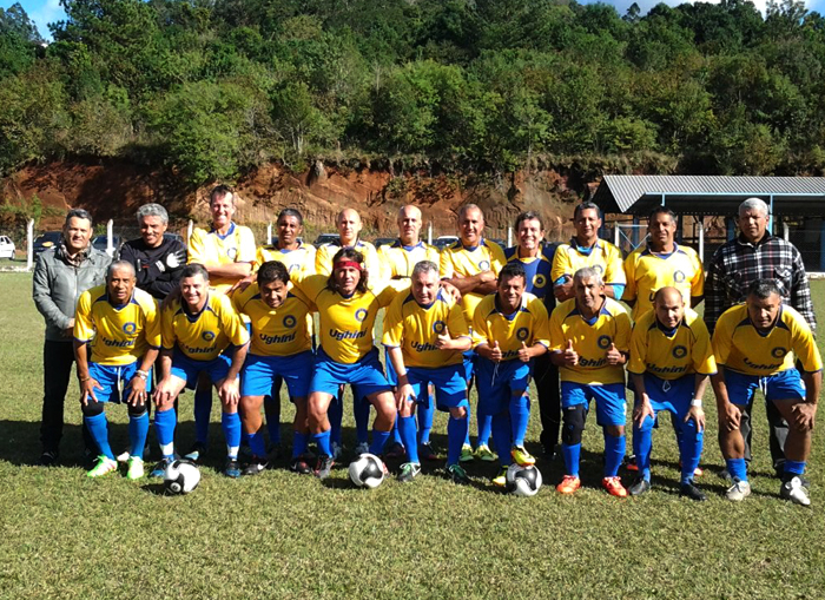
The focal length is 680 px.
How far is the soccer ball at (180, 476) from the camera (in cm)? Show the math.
Edges: (164, 478), (200, 478)
Physical size ≈ 23.2 cm
Size in pixels = 200 − 164 = 36 px
Depth = focal length × physical size ÷ size in pixels = 680 × 23.2 ÷ 36 = 438.2 cm
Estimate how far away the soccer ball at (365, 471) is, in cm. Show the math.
Edges: (348, 472), (386, 472)
Physical size ≈ 25.1 cm
Size in pixels = 386 − 348 = 38 px
Depth = focal length × physical size ÷ size in pixels = 680 × 25.1 ÷ 38 = 449.2 cm
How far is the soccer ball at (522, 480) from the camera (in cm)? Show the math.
Edges: (506, 480), (542, 480)
Physical size ≈ 23.6 cm
Size in pixels = 542 − 506 = 36 px
Depth = focal length × physical size ÷ size in pixels = 680 × 23.6 ÷ 36 = 445.8 cm
